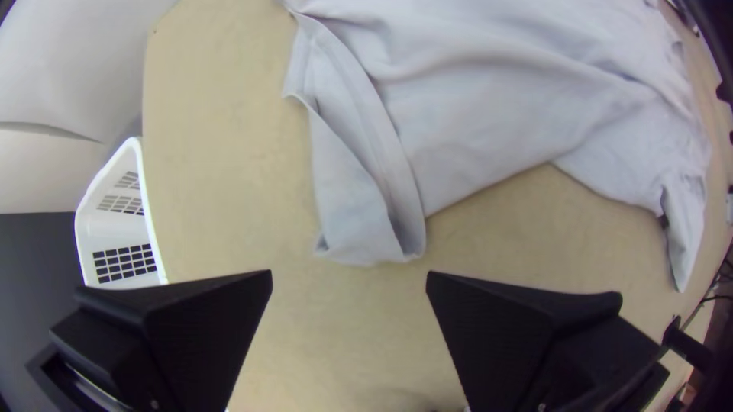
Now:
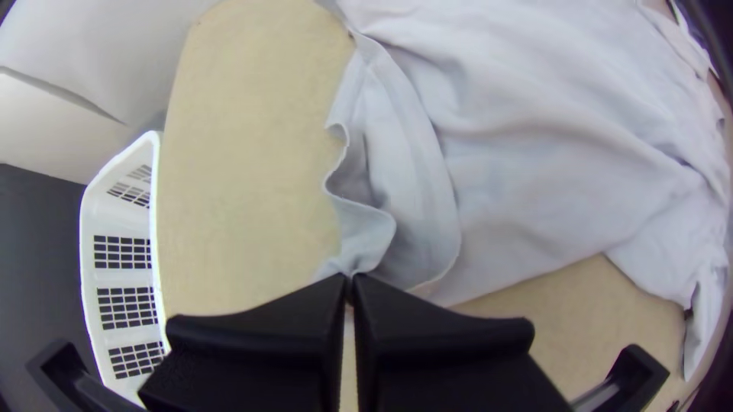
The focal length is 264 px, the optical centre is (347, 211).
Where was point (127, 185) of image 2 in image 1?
[115, 195]
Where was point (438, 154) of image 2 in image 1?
[377, 100]
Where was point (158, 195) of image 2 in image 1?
[148, 190]
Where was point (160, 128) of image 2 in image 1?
[138, 133]
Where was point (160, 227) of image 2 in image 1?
[155, 219]
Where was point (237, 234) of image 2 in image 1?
[224, 204]
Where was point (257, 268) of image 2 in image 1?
[246, 228]
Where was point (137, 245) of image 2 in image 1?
[134, 252]
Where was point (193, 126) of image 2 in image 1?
[169, 123]
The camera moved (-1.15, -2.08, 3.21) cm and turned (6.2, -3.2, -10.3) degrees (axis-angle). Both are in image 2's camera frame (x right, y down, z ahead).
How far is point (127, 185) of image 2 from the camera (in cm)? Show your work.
Match in image 1: (115, 195)
Lens distortion: too large to triangulate
Depth ≈ 39.4 cm
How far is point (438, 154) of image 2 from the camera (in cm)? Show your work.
Match in image 1: (377, 100)
Lens distortion: too large to triangulate
Depth ≈ 14.9 cm
